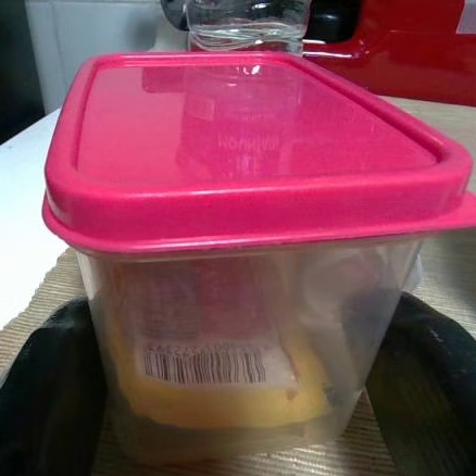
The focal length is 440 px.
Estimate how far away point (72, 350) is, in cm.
7.4
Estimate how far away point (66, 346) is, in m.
0.073
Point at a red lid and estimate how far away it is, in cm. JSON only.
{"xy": [290, 184], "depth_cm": 5.5}
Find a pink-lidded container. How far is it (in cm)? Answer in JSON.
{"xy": [245, 201], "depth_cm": 5.4}
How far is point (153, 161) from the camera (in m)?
0.064
